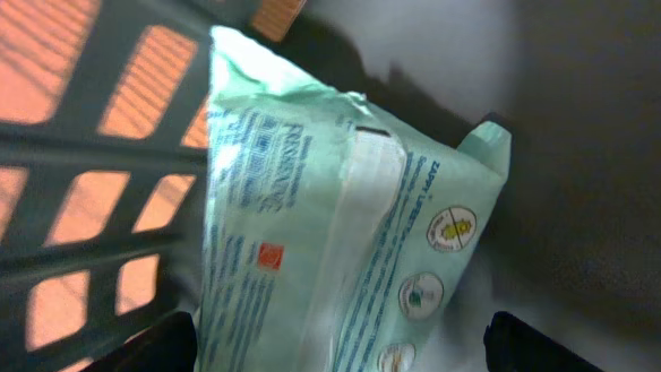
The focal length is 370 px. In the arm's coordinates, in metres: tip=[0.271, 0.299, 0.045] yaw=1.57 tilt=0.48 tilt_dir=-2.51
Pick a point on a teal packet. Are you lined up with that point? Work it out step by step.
Teal packet: pixel (351, 204)
Going straight down, the gripper lands at: (333, 333)
Gap right in the image ≈ 0.006 m
Gap up in the image ≈ 0.035 m
Image right, in the arm's axes = (cos(yaw), sin(yaw)) = (cos(1.57), sin(1.57)) = (0.001, 1.000)
Image up, in the arm's axes = (-sin(yaw), cos(yaw)) = (-1.000, 0.001)
Move = gap right × image right + gap up × image up = 0.006 × (0.001, 1.000) + 0.035 × (-1.000, 0.001) = (-0.035, 0.006) m
New position = tip + move = (0.271, 0.299) + (-0.035, 0.006) = (0.236, 0.305) m
Distance to move = √((-0.035)² + 0.006²) = 0.036 m
Lined up (within 0.02 m)? 0.036 ≥ 0.02, so no
